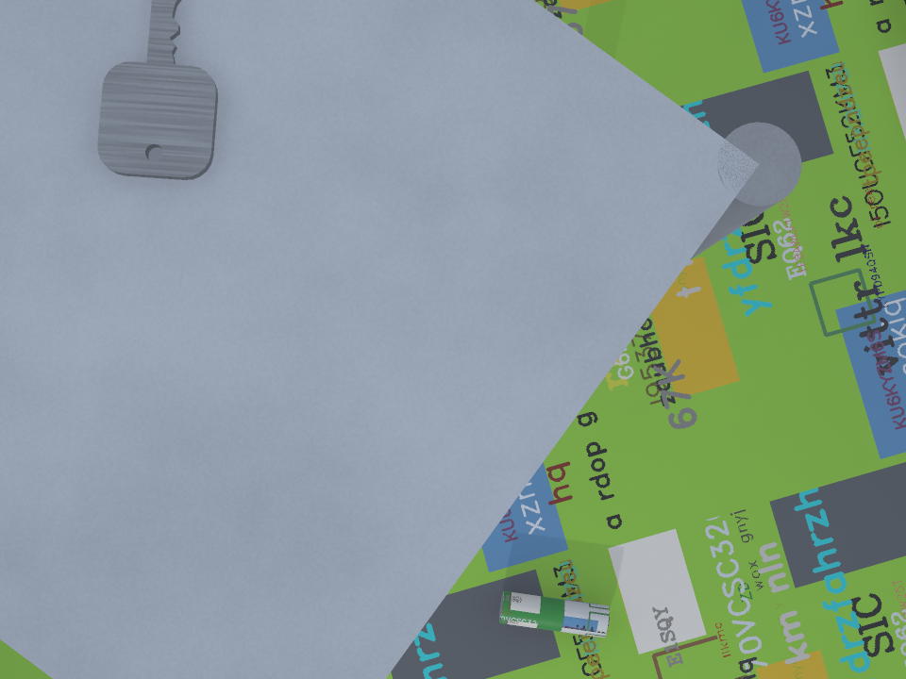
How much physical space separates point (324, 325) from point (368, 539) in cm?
5.0

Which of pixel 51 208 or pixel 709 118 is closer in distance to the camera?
pixel 51 208

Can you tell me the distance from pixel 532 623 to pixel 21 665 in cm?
33.7

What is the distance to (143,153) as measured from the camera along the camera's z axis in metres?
0.318

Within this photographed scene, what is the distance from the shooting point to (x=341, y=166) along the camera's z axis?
32.2 centimetres

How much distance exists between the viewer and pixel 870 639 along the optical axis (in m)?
0.921

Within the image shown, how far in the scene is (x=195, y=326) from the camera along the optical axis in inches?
12.56

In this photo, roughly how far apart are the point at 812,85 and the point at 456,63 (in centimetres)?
67.7

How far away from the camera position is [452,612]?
0.917m

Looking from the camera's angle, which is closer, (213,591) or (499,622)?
(213,591)

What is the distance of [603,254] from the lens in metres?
0.322

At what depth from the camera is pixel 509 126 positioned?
1.063ft

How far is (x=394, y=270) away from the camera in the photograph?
321 mm

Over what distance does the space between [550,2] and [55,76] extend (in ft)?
2.186

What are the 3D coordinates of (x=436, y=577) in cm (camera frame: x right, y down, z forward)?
(-0.4, 5.5, 31.6)

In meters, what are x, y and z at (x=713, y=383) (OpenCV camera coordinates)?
(0.176, 0.030, 0.931)
